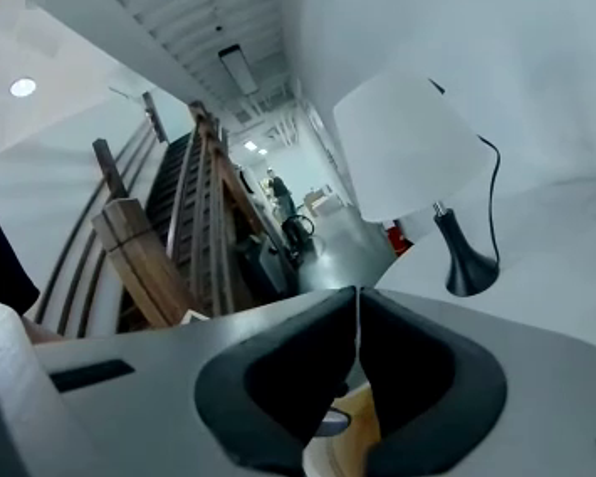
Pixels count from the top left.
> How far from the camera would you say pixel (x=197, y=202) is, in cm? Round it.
About 182 centimetres.
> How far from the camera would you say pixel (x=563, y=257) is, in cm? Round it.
About 26 centimetres.
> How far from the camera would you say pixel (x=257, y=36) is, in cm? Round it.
About 218 centimetres.
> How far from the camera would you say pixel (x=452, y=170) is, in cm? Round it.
About 25 centimetres.
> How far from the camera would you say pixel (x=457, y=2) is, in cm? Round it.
About 35 centimetres.
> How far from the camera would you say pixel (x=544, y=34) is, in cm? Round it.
About 22 centimetres.
